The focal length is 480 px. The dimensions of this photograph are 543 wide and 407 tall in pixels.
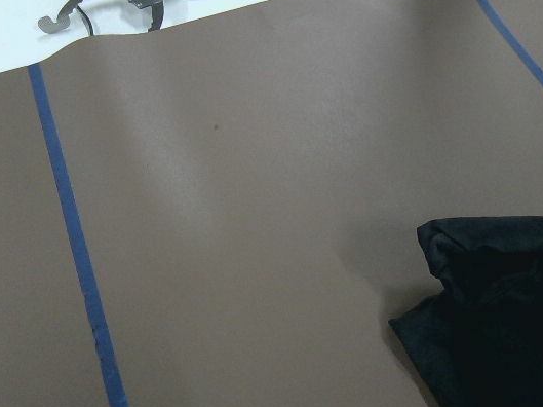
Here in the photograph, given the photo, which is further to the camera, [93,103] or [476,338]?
[93,103]

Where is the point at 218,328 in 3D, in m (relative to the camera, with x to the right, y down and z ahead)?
(-0.035, 0.081, 0.310)

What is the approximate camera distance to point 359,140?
0.377 meters

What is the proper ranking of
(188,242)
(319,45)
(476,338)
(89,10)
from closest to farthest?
(476,338) → (188,242) → (319,45) → (89,10)

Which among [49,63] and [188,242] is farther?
[49,63]

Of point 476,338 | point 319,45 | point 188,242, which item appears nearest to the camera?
point 476,338

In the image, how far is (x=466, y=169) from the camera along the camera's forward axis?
36.5cm

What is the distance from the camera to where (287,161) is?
0.368 meters

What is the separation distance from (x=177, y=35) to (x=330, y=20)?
13.7cm

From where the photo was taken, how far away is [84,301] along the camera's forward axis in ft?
1.044

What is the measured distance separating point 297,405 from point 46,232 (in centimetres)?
20.8

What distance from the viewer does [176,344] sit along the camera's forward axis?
1.002 feet

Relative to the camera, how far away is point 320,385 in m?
0.294

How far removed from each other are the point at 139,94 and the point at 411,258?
0.250 m

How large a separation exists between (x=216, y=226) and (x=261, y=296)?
6.1cm

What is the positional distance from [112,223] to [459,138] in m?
0.273

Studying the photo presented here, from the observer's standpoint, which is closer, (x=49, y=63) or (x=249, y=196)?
(x=249, y=196)

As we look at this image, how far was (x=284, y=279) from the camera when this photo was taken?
1.067 feet

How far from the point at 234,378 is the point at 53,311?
12.7 cm

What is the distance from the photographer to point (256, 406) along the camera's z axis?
0.946ft

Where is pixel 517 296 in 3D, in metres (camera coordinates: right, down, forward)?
(0.162, 0.061, 0.306)

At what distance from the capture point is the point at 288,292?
32.1 centimetres

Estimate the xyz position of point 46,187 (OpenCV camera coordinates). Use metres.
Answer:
(-0.164, -0.012, 0.357)
